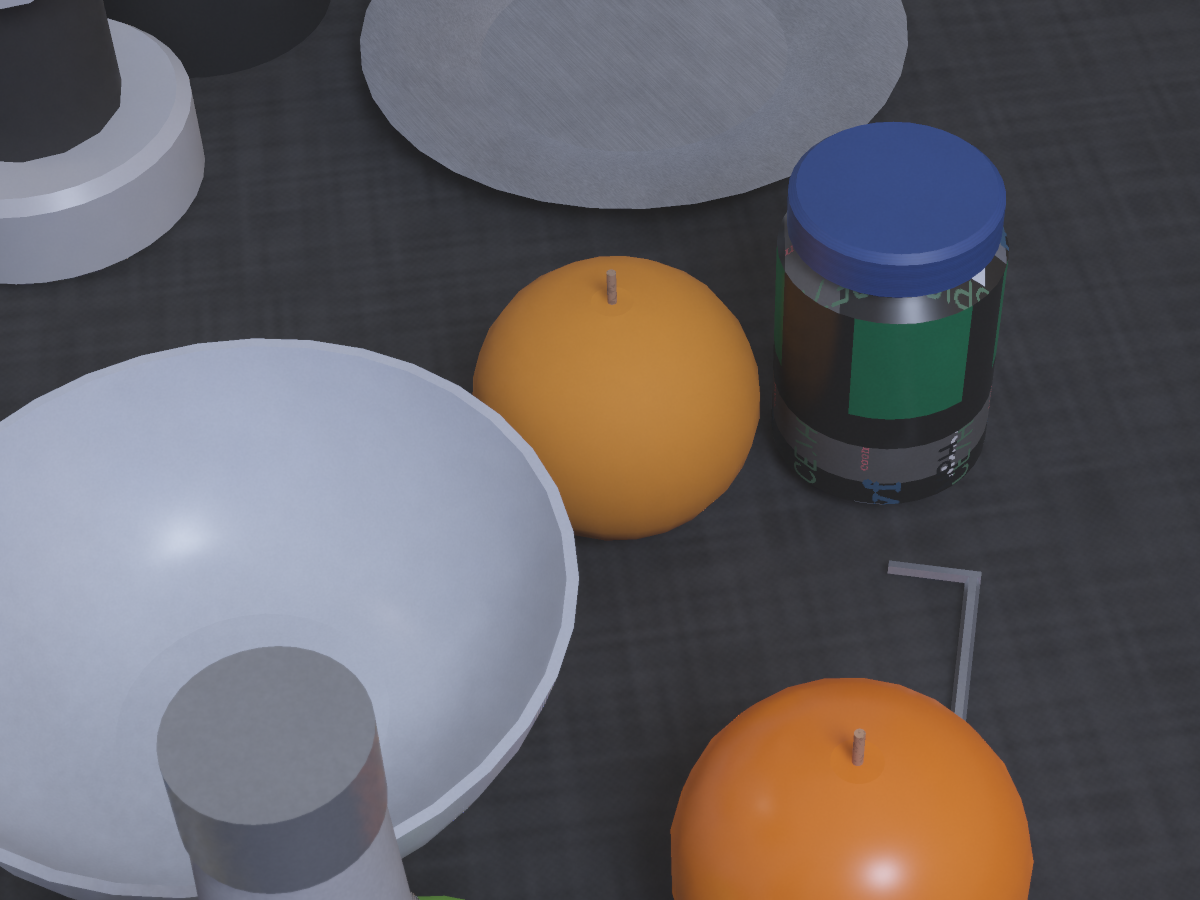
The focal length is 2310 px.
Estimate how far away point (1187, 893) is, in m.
0.56
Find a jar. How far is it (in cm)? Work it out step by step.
Pixel: (887, 311)
Opposite edges: (884, 503), (896, 122)
Size in the image = √((896 - 884)² + (503 - 122)²) = 381 px
Actual size ≈ 10.5 cm
Distance = focal length · actual size / size in the image = 2310 · 10.5 / 381 = 63.7 cm
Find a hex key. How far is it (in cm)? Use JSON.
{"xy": [965, 621], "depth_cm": 61.5}
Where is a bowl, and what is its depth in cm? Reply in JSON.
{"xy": [252, 548], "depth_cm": 63.1}
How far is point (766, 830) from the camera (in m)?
0.49
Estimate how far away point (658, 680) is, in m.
0.61
